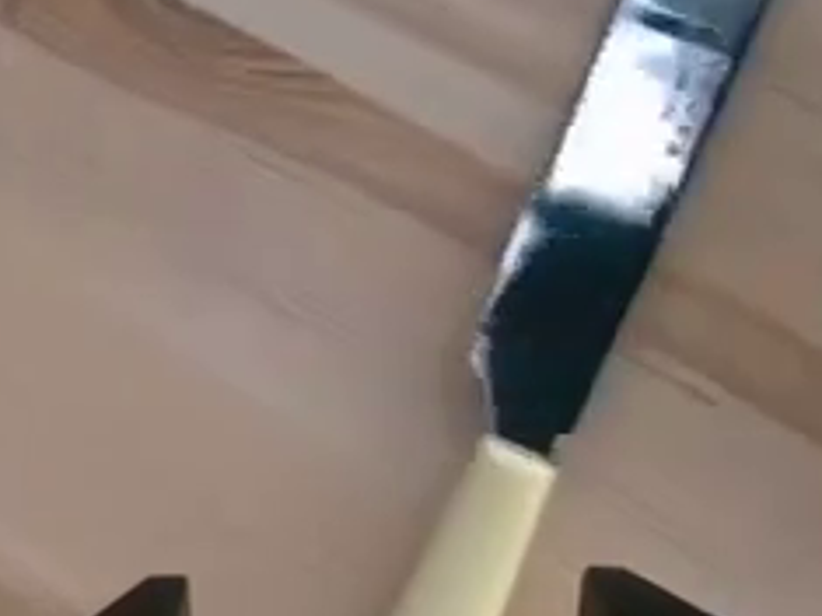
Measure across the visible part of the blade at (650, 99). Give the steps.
Real span ≈ 1.5 cm
Opposite edges: (589, 71), (709, 127)
Apparent span = √((709 − 589)² + (127 − 71)²) = 132 px
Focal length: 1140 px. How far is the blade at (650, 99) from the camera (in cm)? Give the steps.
Distance from the camera = focal length × real span ÷ apparent span = 1140 × 1.5 ÷ 132 = 13.0 cm
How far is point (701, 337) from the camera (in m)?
0.134
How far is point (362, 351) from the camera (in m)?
0.152
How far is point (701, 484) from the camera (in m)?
0.139
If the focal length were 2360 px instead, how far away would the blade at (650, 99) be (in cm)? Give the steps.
Distance from the camera = focal length × real span ÷ apparent span = 2360 × 1.5 ÷ 132 = 26.8 cm
